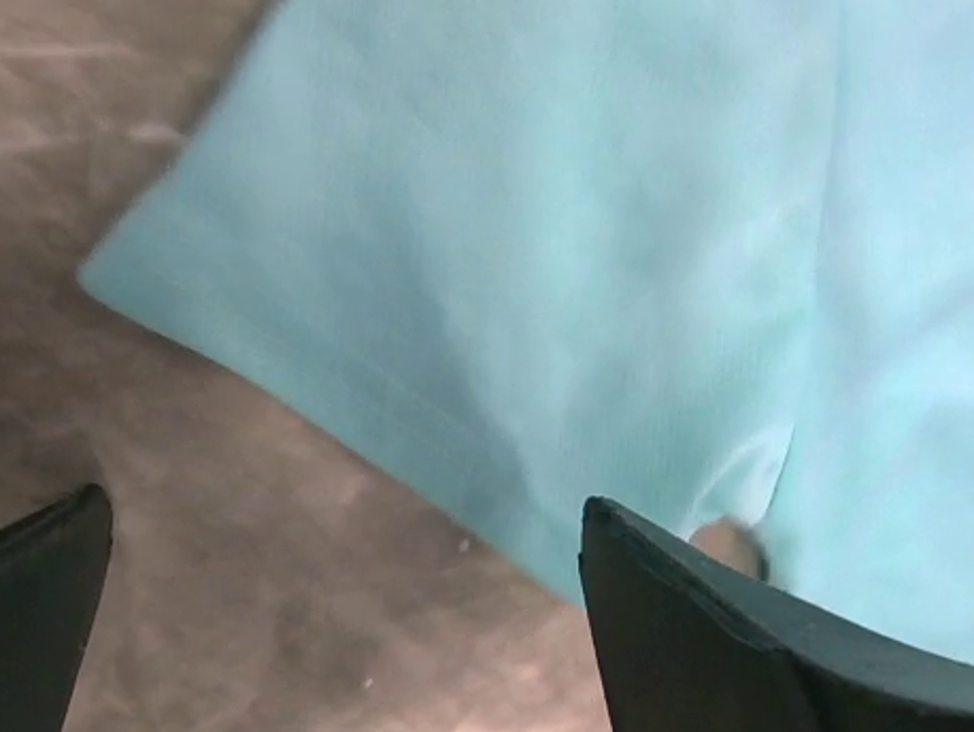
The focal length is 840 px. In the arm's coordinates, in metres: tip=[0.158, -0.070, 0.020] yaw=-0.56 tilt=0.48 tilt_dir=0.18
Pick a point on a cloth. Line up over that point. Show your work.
Cloth: at (645, 203)
Where the gripper would land: (311, 461)
Offset right in the picture ~ 0.065 m
Offset up in the picture ~ 0.045 m
Picture right, in the arm's axes = (cos(yaw), sin(yaw)) = (cos(-0.56), sin(-0.56)) = (0.847, -0.531)
Picture up, in the arm's axes = (-sin(yaw), cos(yaw)) = (0.531, 0.847)
Move = offset right * picture right + offset up * picture up = 0.065 * (0.847, -0.531) + 0.045 * (0.531, 0.847) = (0.079, 0.004) m
New position = tip + move = (0.158, -0.070) + (0.079, 0.004) = (0.237, -0.066) m
Length of the move = sqrt(0.079**2 + 0.004**2) = 0.079 m
Lined up before the move (within 0.02 m)? 0.079 >= 0.02, so no
